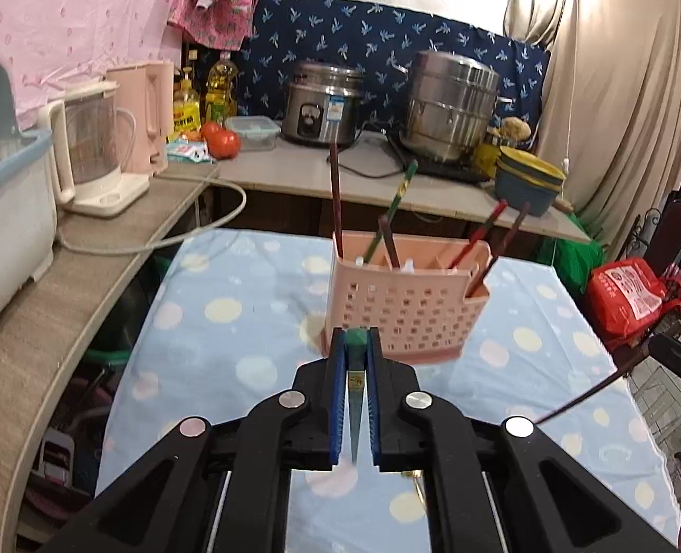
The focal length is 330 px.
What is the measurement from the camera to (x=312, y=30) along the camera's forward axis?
36.06 inches

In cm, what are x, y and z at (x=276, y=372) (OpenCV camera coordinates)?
(-7.4, 11.0, 35.7)

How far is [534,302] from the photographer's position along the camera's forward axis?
521 millimetres

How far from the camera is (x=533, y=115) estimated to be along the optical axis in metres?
0.98

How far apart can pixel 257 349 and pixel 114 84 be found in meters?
0.49

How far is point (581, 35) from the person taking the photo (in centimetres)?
67.3

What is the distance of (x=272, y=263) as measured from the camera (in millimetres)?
520

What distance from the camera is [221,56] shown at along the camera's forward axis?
78.8cm

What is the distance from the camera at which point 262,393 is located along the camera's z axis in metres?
0.33

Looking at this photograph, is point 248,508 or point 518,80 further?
point 518,80

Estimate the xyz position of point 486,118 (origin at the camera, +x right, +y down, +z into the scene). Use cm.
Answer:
(42.7, -45.9, 80.3)

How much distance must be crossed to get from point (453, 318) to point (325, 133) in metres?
0.75

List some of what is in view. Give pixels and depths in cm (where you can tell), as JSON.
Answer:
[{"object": "rice cooker", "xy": [323, 105], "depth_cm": 84.4}, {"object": "green chopstick", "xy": [356, 384]}, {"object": "pink perforated utensil basket", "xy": [407, 308], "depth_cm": 33.2}, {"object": "steel steamer pot", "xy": [450, 105], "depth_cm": 76.2}, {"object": "kettle", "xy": [90, 146], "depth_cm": 39.2}]

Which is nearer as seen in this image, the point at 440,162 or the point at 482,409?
the point at 482,409

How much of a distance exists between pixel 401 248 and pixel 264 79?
3.489 ft

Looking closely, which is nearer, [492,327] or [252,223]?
[492,327]

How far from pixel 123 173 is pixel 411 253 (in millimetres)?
569

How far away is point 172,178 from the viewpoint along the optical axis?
0.58 meters
